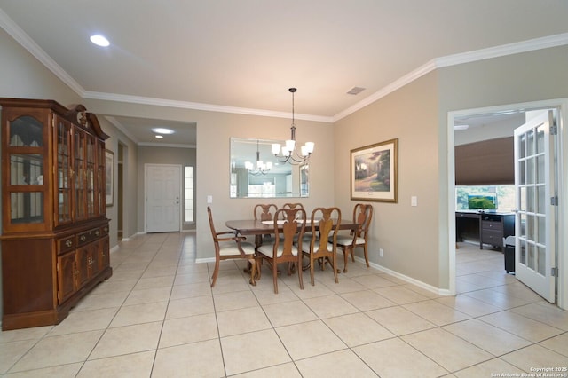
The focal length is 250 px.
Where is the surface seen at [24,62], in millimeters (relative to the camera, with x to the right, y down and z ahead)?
(-2622, -1278, 2547)

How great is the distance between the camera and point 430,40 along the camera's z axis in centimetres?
256

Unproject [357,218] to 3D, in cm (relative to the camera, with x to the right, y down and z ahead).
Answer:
(126, 51, 434)

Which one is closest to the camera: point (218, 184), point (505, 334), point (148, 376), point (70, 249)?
point (148, 376)

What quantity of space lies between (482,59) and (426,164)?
1262 millimetres

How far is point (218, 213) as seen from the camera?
4504 mm

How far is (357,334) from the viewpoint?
2.11 metres

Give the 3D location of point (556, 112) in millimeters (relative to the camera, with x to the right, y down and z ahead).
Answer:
(2818, -795, 2611)

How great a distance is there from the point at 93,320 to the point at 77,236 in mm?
889

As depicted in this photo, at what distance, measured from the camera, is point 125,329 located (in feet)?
7.25

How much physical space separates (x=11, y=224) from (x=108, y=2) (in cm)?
206

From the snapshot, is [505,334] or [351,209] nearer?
[505,334]

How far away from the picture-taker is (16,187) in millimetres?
2227

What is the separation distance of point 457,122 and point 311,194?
11.0 feet

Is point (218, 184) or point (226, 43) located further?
point (218, 184)

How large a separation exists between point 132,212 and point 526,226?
7958 millimetres

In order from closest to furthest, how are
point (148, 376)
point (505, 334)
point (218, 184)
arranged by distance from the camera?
1. point (148, 376)
2. point (505, 334)
3. point (218, 184)

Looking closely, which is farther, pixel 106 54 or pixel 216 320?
pixel 106 54

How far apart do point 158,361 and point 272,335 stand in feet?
2.79

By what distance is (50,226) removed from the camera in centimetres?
229

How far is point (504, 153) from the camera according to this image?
5176 mm

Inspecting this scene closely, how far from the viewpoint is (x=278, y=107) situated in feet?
14.9

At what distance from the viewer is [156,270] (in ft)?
12.9
